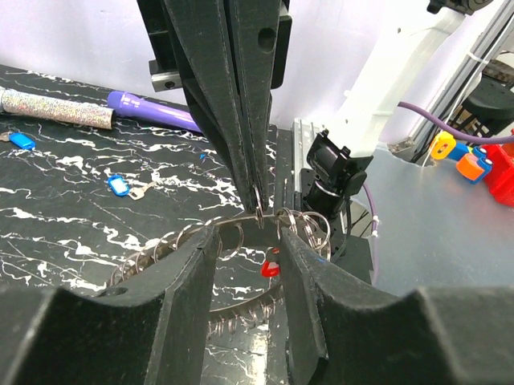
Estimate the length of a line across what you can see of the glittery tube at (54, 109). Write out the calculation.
Real span: about 4.0 cm
Opposite edges: (53, 120), (57, 98)
Apparent span = sqrt((57 - 53)^2 + (120 - 98)^2) = 22 px
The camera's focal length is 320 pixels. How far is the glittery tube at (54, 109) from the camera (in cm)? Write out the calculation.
Distance = focal length * real span / apparent span = 320 * 4.0 / 22 = 58.2 cm
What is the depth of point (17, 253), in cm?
39.0
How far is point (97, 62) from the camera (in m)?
0.70
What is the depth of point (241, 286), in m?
0.42
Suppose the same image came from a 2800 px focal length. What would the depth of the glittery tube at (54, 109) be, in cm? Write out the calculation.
Distance = focal length * real span / apparent span = 2800 * 4.0 / 22 = 509.1 cm
